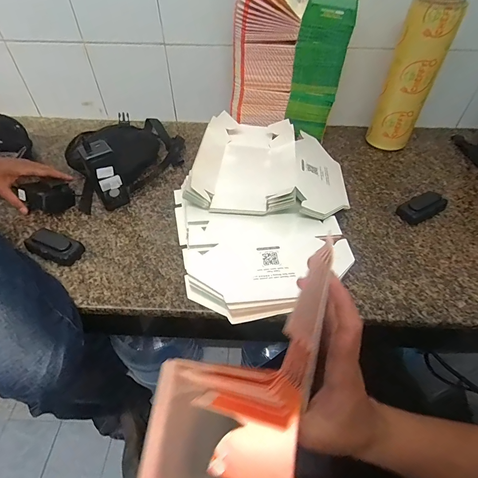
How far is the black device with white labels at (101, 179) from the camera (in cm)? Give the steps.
Edges: (86, 141), (112, 211)
Physical span ≈ 15.0 cm
Span in the image = √((112 − 86)² + (211 − 141)²) = 75 px
Focal length ≈ 310 px
Depth = focal length × physical span ÷ span in the image = 310 × 15.0 ÷ 75 = 62.0 cm
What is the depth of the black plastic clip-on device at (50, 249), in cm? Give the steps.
Edges: (30, 236), (80, 258)
Physical span ≈ 10.3 cm
Span in the image = √((80 − 30)² + (258 − 236)²) = 55 px
Depth = focal length × physical span ÷ span in the image = 310 × 10.3 ÷ 55 = 58.1 cm
